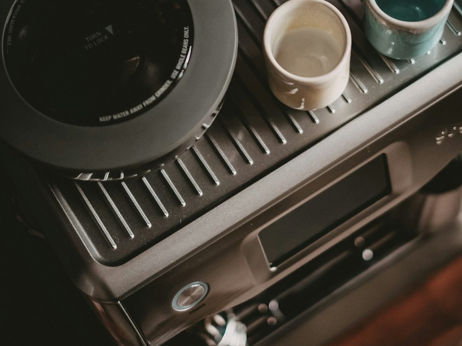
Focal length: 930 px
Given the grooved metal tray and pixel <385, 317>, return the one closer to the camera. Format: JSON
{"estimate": "grooved metal tray"}
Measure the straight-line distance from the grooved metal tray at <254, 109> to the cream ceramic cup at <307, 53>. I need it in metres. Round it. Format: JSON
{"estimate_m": 0.05}
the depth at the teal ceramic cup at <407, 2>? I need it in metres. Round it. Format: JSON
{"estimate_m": 0.64}
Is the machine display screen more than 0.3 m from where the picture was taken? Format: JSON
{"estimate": true}
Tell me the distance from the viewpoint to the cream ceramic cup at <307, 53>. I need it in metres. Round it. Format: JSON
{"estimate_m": 0.63}
